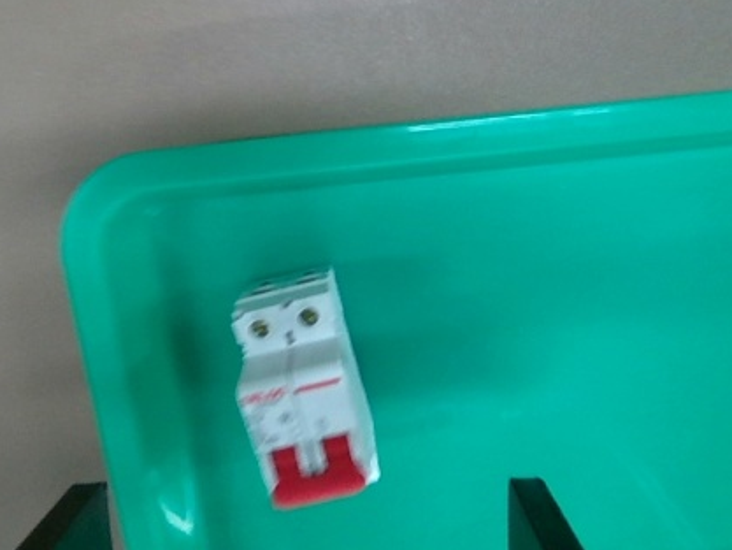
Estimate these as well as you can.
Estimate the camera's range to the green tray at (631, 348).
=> 11.7 inches
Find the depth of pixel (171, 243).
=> 10.8 inches
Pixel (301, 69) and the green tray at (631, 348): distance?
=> 7.2 inches
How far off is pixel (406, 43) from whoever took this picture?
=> 10.0 inches
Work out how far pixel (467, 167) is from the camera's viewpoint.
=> 10.6 inches
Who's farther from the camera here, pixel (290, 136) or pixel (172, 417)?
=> pixel (172, 417)
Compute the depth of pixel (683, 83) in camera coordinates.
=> 10.4 inches
